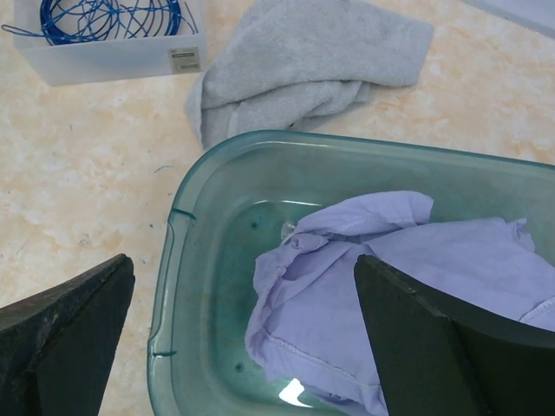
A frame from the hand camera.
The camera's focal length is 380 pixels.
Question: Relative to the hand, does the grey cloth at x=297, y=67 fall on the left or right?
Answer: That's right.

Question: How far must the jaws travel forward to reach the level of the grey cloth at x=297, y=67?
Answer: 25.0 centimetres along the approach axis.

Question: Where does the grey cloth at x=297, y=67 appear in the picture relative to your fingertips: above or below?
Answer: The grey cloth at x=297, y=67 appears above the fingertips in the picture.

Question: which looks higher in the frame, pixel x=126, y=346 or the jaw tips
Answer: In the frame, the jaw tips appear higher than pixel x=126, y=346.

